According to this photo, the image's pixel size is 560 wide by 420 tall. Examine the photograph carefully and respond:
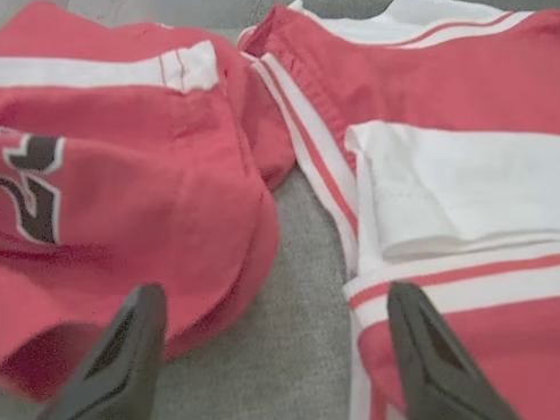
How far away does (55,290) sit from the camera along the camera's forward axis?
113mm

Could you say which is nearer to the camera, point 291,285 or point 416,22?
point 291,285

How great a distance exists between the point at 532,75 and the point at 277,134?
12.1cm

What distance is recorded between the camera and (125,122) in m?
0.15

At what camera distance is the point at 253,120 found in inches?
6.86

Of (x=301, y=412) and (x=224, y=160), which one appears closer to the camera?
(x=301, y=412)

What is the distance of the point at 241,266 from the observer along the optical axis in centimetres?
11.1

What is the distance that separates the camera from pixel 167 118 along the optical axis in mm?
151

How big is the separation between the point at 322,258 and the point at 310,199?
2.5cm

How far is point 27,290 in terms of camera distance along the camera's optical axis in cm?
9.9

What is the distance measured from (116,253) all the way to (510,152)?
4.42 inches

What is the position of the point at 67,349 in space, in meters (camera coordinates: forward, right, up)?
(0.103, -0.040, -0.026)

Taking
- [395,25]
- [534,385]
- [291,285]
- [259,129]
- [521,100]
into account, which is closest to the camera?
[534,385]

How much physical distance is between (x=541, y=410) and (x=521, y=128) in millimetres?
119

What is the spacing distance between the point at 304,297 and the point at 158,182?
50 millimetres

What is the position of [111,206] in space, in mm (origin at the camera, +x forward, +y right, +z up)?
(109, -33, 1)

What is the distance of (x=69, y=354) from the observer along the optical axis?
0.10 metres

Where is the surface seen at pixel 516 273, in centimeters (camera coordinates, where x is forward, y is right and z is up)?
(12.5, 5.3, -1.4)

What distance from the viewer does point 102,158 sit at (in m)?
0.11

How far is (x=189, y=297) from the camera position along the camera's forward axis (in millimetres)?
110

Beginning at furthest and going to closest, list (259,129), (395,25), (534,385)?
(395,25)
(259,129)
(534,385)

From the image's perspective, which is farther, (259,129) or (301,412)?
(259,129)

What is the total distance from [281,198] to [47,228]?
0.238 feet
